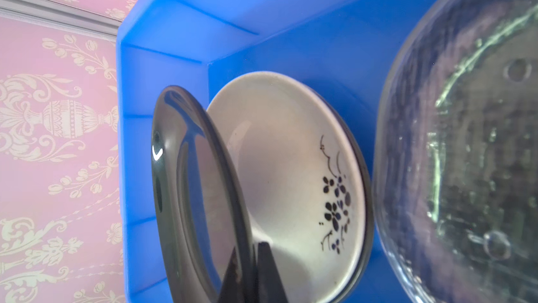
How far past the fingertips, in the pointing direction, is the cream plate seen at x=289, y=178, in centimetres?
6 cm
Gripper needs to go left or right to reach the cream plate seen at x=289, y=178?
right
